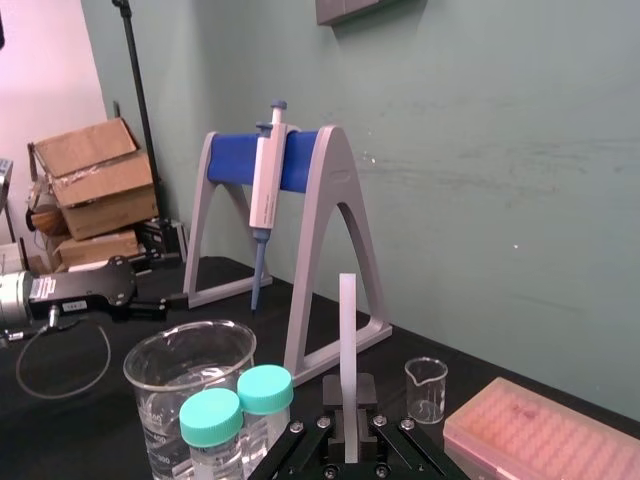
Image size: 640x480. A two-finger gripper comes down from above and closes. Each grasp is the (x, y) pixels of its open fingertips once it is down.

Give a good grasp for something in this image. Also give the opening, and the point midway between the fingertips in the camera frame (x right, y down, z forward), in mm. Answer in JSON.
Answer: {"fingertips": [[394, 392], [457, 399]], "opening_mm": 59, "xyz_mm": [97, 144, 378]}

